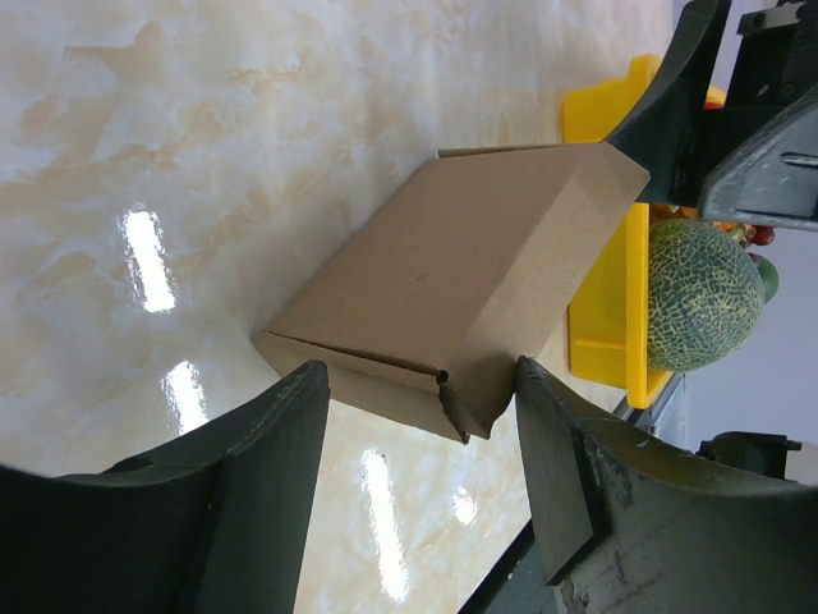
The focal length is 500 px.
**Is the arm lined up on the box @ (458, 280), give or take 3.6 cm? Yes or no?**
yes

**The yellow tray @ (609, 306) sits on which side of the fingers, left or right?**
right

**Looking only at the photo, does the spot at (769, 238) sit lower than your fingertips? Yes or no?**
no

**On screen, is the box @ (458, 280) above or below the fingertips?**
above

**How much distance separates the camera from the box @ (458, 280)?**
15.6 cm

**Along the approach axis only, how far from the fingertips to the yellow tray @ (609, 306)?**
15.7 cm

